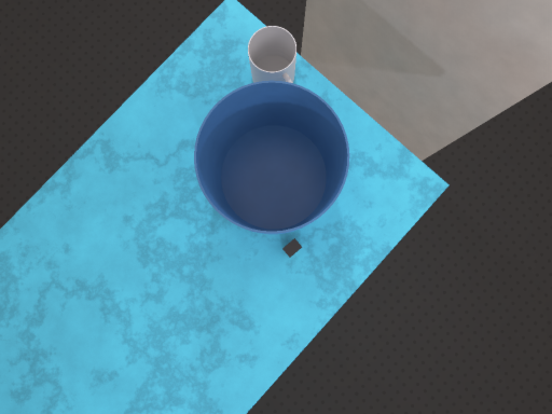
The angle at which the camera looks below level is 84°.
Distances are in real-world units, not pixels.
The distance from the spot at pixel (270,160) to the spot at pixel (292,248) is 0.183 metres.
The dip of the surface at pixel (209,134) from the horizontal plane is 89°.
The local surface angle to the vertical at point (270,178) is 90°.
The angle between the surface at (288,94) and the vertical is 1°.
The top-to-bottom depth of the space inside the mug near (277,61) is 0.108 metres.
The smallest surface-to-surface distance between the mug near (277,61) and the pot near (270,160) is 0.029 metres.
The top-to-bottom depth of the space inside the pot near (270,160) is 0.185 metres.
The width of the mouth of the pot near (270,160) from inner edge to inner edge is 0.232 metres.
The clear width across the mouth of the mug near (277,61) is 0.084 metres.
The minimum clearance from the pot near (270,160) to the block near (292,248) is 0.018 metres.
